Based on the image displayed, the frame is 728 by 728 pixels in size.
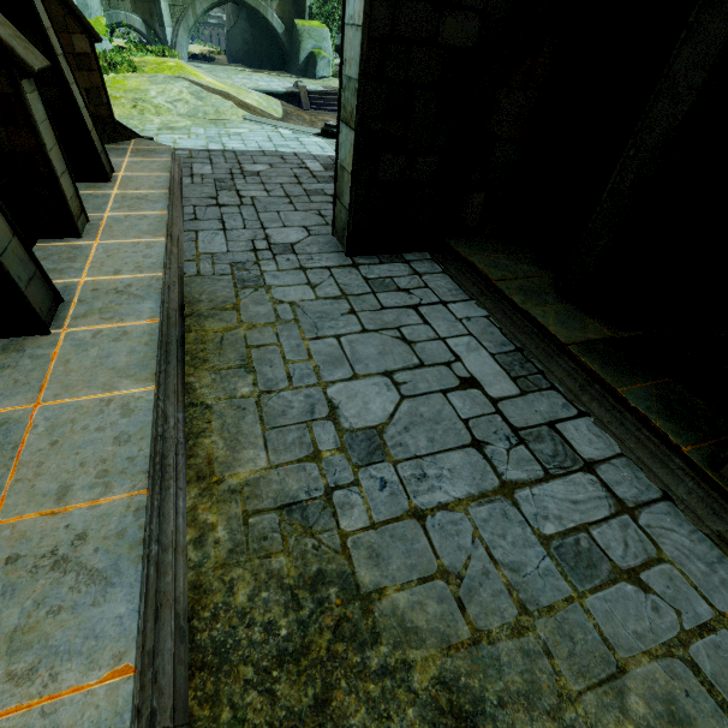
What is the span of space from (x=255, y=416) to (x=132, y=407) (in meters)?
1.08

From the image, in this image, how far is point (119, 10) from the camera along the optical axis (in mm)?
24166

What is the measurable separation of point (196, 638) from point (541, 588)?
2.43m

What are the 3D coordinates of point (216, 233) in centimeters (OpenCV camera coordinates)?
(-265, -234, 689)

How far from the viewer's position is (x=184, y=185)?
28.3 ft

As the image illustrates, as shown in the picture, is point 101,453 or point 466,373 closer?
point 101,453

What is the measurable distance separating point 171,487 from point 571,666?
3.13 metres

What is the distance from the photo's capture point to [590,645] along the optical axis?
8.56ft

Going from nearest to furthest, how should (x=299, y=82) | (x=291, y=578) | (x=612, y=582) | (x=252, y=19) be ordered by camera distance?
(x=291, y=578) → (x=612, y=582) → (x=299, y=82) → (x=252, y=19)

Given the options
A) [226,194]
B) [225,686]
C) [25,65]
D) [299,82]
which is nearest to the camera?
[225,686]

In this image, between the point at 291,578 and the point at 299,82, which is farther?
the point at 299,82

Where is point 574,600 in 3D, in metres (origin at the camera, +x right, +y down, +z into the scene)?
(1.54, 1.73, 2.82)

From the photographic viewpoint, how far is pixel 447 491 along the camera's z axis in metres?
3.40

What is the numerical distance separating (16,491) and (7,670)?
1.18 metres

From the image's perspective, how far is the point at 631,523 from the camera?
11.0ft

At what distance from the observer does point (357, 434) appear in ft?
12.4

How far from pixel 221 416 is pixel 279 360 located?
0.99 meters

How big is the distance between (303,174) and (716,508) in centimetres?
1019

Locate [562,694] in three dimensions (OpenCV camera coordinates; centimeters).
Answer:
(124, 207, 240)

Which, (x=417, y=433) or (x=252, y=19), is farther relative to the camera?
(x=252, y=19)

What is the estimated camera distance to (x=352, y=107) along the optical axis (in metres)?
5.55

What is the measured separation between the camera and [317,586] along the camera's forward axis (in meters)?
2.70

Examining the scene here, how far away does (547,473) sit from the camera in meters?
3.66
